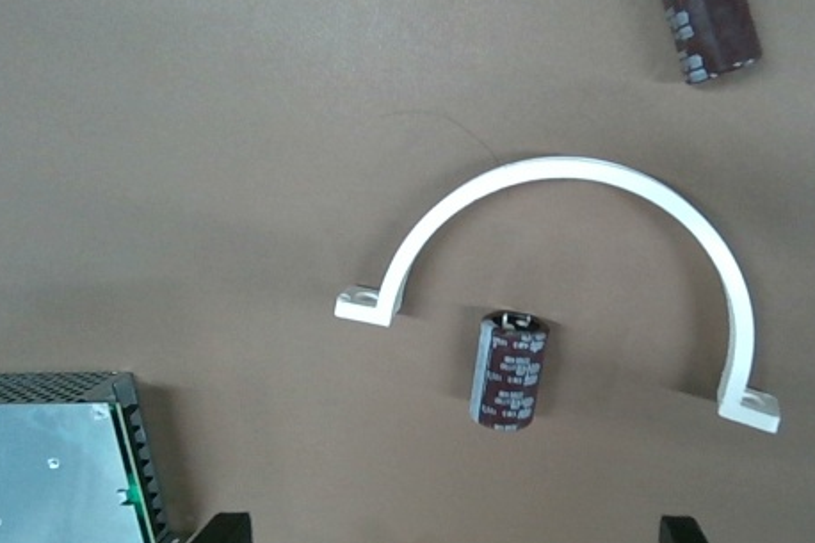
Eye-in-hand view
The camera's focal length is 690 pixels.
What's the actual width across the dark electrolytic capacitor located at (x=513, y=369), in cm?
2.8 cm
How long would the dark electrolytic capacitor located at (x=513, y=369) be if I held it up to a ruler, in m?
0.052 m
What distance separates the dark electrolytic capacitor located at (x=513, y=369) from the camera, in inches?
11.6 in
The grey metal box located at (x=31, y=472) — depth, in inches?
13.0 in
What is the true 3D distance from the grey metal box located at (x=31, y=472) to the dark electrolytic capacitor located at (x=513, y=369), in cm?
24.2 cm
